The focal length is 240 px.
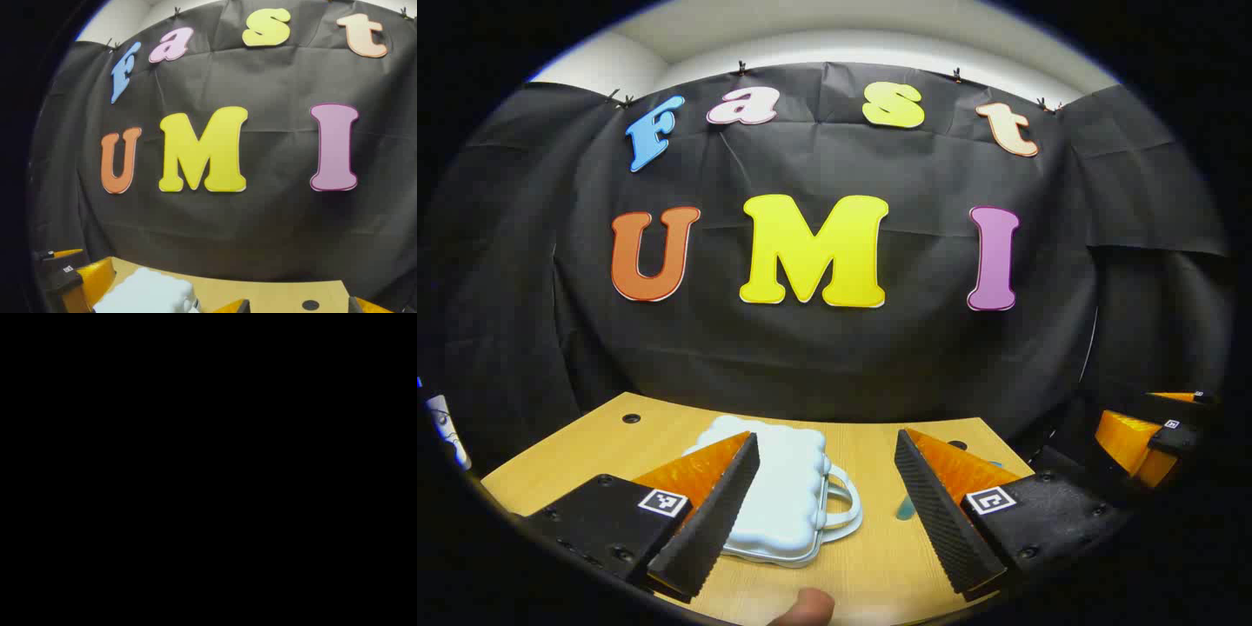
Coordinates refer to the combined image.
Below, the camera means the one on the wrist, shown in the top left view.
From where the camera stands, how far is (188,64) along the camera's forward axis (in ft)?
2.957

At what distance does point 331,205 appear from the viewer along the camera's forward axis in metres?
0.669

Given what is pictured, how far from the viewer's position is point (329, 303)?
20.73 inches

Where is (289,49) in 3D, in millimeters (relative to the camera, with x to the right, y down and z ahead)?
(240, -461, 762)

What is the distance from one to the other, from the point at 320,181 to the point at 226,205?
331mm

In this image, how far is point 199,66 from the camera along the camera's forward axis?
0.881 metres

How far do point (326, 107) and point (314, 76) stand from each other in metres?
0.139

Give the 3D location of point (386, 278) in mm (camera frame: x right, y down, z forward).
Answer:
(639, 495, 569)

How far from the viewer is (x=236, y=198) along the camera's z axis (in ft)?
2.544

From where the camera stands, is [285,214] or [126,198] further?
[126,198]

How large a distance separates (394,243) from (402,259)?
10.4 cm

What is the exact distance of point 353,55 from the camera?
2.255 ft

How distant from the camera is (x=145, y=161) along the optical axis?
36.48 inches

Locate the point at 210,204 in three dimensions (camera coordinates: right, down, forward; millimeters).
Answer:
(5, 182, 809)

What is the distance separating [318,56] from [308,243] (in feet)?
2.506

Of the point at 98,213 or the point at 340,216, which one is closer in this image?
the point at 340,216

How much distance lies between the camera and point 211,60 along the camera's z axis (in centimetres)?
86.0

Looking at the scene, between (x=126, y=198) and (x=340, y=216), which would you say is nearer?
(x=340, y=216)

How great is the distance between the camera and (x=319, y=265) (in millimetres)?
664

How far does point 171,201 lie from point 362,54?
3.057ft

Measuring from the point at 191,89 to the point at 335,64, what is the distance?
521 mm
